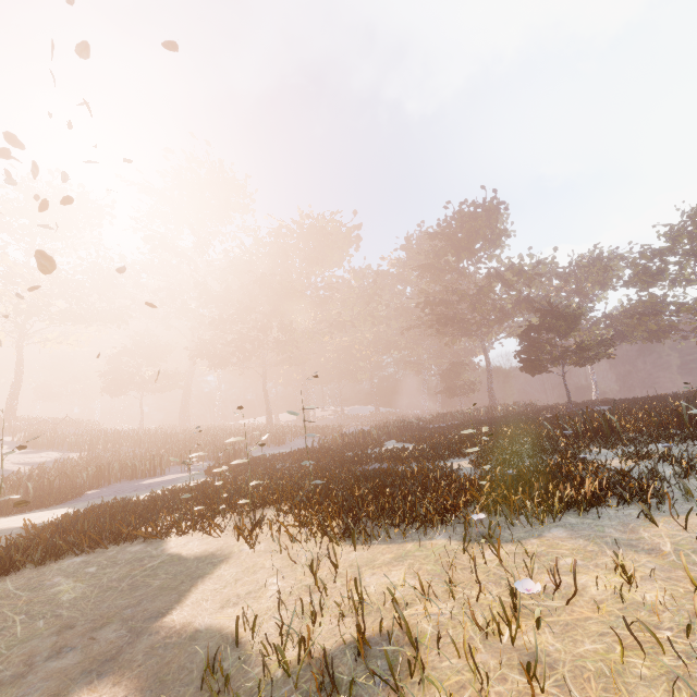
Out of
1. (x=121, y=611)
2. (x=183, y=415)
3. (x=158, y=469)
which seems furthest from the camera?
(x=183, y=415)

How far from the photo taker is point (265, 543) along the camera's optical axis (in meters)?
5.93

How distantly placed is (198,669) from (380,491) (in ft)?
14.0

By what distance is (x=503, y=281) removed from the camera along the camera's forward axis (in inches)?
1479

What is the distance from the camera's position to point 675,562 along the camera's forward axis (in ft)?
11.5

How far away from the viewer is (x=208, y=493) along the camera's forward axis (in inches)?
373

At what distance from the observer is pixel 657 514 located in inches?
185

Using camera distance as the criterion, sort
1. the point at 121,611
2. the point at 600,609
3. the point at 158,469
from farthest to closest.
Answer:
the point at 158,469, the point at 121,611, the point at 600,609

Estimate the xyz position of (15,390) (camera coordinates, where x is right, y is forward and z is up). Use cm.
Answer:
(-3365, 3525, -424)

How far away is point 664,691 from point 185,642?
4.23 meters

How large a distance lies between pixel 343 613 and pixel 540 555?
2363 millimetres

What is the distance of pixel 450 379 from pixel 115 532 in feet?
162

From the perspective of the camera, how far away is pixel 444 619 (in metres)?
3.13

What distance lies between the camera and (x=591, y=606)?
3105mm

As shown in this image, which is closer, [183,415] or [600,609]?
[600,609]

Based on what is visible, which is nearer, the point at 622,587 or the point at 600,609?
the point at 600,609

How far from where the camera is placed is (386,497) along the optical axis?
21.6 feet

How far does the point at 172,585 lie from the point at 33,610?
176cm

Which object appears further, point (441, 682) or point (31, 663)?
point (31, 663)

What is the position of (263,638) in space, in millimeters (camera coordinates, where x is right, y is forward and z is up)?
(-884, 3605, -3003)

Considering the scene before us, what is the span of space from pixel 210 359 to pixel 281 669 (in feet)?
149

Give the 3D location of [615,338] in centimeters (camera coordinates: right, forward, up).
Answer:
(3330, 4341, 129)

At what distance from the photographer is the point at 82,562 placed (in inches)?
240
